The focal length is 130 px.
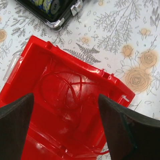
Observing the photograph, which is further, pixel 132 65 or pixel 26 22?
pixel 26 22

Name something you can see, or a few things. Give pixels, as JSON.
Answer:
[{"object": "thin red wire", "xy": [73, 88]}]

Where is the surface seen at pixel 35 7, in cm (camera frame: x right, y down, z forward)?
(-8.5, -13.7, 23.9)

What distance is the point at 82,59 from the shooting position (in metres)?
0.257

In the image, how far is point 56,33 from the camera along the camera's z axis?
0.265 metres

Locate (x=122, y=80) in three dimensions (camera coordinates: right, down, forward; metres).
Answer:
(0.078, 0.000, 0.248)

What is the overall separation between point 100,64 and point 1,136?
0.687 ft

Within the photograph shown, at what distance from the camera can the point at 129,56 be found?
249 millimetres

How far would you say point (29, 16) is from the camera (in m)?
0.274

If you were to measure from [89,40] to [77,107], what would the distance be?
0.133 meters

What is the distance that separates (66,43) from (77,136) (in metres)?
0.175

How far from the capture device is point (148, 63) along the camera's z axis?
0.245m

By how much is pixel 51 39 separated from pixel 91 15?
92 millimetres

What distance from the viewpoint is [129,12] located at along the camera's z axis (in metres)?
0.253

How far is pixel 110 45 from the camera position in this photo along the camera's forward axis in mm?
253

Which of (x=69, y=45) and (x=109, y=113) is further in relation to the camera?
(x=69, y=45)

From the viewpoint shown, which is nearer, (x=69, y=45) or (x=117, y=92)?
(x=117, y=92)

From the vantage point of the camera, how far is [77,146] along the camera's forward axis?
0.186m
